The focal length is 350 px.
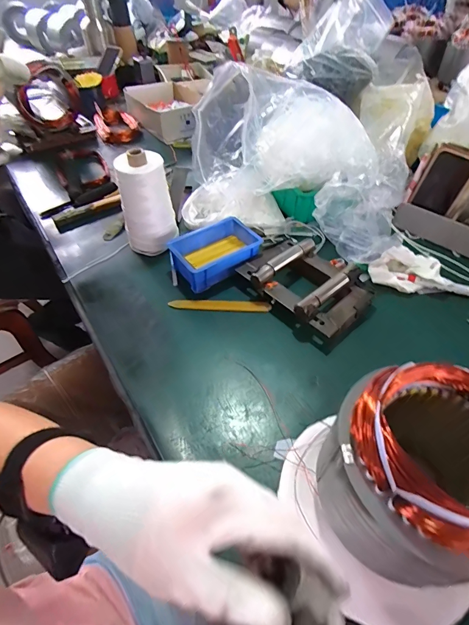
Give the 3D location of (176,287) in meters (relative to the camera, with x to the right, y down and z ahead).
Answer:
(-0.103, -0.045, 0.612)

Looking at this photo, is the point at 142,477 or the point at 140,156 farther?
the point at 140,156

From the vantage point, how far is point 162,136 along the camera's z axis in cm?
103.0

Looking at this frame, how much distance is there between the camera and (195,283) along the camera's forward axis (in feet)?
1.894

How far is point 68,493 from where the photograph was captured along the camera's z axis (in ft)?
0.745

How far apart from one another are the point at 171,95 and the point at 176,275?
79.9 cm

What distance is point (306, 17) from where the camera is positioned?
1090 millimetres

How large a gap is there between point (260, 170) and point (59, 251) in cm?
41.0

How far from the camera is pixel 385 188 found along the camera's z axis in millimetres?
513

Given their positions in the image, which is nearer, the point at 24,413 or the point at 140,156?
the point at 24,413

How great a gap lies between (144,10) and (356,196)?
154.6cm

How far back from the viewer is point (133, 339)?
524mm

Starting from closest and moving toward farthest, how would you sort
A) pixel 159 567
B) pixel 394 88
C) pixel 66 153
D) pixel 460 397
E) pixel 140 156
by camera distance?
pixel 159 567 → pixel 460 397 → pixel 140 156 → pixel 394 88 → pixel 66 153

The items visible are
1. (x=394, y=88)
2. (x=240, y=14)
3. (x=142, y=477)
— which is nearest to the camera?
(x=142, y=477)

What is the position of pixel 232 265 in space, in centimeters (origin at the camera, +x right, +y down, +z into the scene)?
(-0.3, -8.1, 60.6)

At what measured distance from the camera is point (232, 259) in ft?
1.946

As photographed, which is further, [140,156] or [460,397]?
[140,156]

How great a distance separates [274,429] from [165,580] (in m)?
0.261

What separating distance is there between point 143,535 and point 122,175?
515mm

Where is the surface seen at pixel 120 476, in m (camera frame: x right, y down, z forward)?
(-0.076, 0.109, 0.231)

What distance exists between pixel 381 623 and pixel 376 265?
49.3cm

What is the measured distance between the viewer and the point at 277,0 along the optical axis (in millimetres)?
2010

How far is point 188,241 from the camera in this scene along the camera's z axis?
63.3cm
